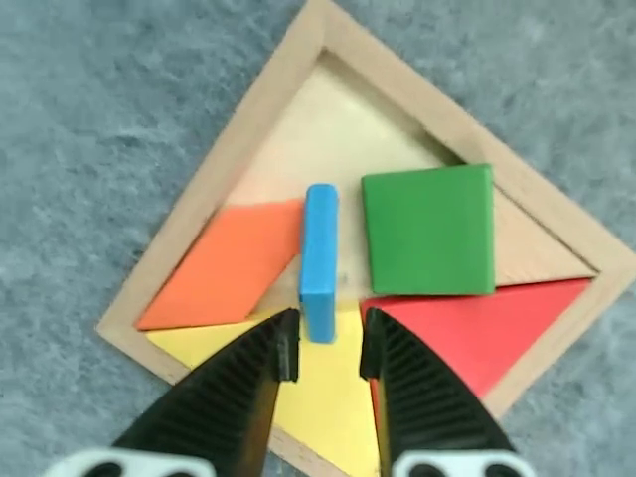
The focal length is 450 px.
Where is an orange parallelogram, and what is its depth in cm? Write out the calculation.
Location: (232, 269)
Edge pixels: (194, 243), (261, 297)
Size in the image = √((261 - 194)² + (297 - 243)²) = 86 px
True size ≈ 2.6 cm
Depth = focal length × true size / size in the image = 450 × 2.6 / 86 = 13.6 cm
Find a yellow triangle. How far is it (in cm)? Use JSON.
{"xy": [328, 397], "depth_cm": 14.3}
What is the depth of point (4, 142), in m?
0.136
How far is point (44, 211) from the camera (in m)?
0.142
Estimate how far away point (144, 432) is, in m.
0.080
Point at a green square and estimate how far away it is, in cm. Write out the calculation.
Location: (430, 232)
Edge pixels: (366, 231), (493, 229)
Size in the image = √((493 - 366)² + (231 - 229)²) = 127 px
True size ≈ 3.5 cm
Depth = focal length × true size / size in the image = 450 × 3.5 / 127 = 12.4 cm
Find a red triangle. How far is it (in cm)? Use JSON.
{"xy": [487, 322], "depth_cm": 13.5}
